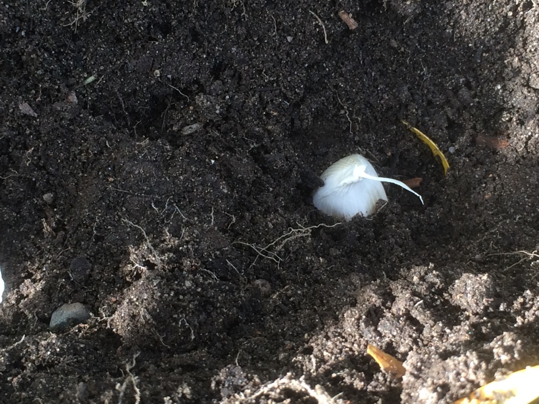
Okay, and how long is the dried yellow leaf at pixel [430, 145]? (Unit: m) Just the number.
0.023
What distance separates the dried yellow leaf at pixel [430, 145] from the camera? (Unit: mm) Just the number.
213
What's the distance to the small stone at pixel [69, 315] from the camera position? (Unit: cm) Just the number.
17.0
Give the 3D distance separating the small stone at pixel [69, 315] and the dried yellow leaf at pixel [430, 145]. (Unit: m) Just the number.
0.135
